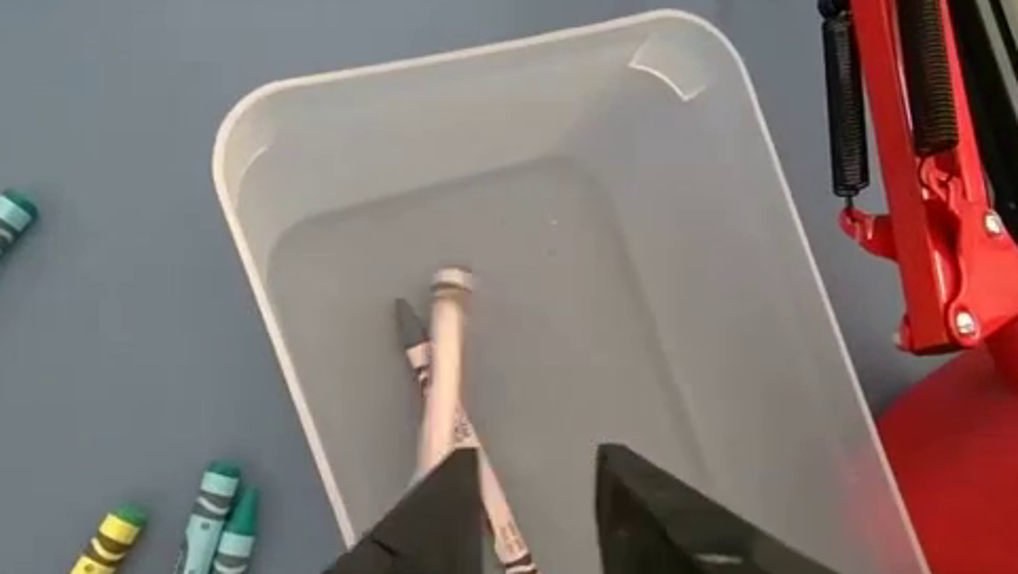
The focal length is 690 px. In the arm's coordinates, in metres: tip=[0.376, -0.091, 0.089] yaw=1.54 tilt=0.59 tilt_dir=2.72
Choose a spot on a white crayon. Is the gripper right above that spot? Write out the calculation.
White crayon: pixel (447, 386)
Going straight down, the gripper lands at: (427, 490)
Error right in the picture ≈ 0.003 m
Error up in the picture ≈ 0.029 m
Picture right, in the arm's axes = (cos(yaw), sin(yaw)) = (cos(1.54), sin(1.54)) = (0.031, 1.000)
Picture up, in the arm's axes = (-sin(yaw), cos(yaw)) = (-1.000, 0.031)
Move = error right × picture right + error up × picture up = 0.003 × (0.031, 1.000) + 0.029 × (-1.000, 0.031) = (-0.029, 0.004) m
Target = tip + move = (0.376, -0.091) + (-0.029, 0.004) = (0.347, -0.087) m
Distance to move = √((-0.029)² + 0.004²) = 0.029 m
Lined up (within 0.02 m)? 0.029 ≥ 0.02, so no
